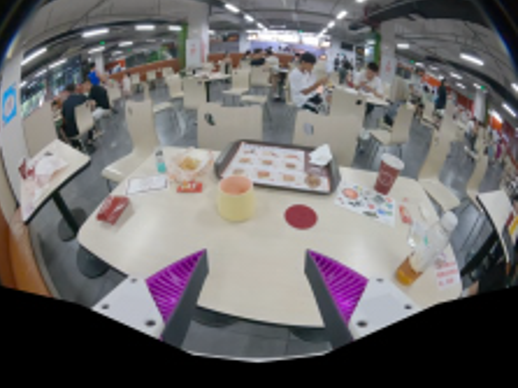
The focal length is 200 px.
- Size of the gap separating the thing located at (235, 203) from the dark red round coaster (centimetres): 8.4 centimetres
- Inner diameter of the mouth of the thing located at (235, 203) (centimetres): 7.8 centimetres
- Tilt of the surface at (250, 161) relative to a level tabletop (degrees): 2 degrees
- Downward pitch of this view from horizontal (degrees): 40 degrees
